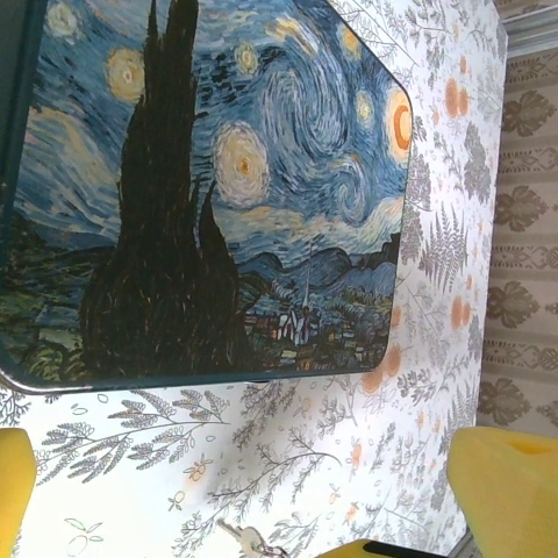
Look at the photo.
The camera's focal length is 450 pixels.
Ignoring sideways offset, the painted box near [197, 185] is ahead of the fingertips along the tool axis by 4.4 cm.
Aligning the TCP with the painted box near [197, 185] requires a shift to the left.
